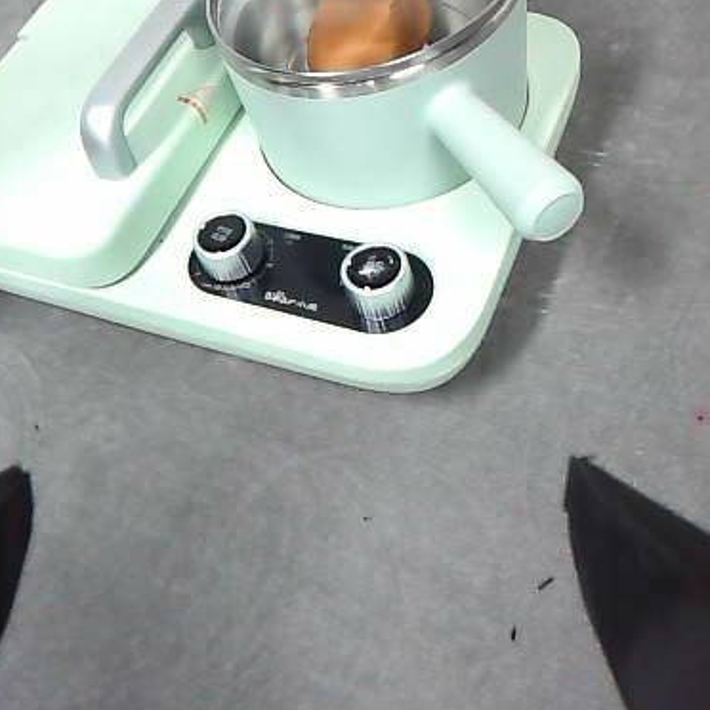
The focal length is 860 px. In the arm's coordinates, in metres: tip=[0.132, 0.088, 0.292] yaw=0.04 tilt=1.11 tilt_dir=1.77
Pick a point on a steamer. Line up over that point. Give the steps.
Steamer: at (388, 98)
Going straight down, the gripper lands: below the image
Error right in the image ≈ 0.000 m
Error up in the image ≈ 0.261 m
Image right, in the arm's axes = (cos(yaw), sin(yaw)) = (cos(0.04), sin(0.04)) = (0.999, 0.040)
Image up, in the arm's axes = (-sin(yaw), cos(yaw)) = (-0.040, 0.999)
Move = error right × image right + error up × image up = 0.000 × (0.999, 0.040) + 0.261 × (-0.040, 0.999) = (-0.010, 0.261) m
Target = tip + move = (0.132, 0.088) + (-0.010, 0.261) = (0.122, 0.349) m
Length of the move = √((-0.010)² + 0.261²) = 0.261 m
Lined up before the move (within 0.02 m)? 0.261 ≥ 0.02, so no
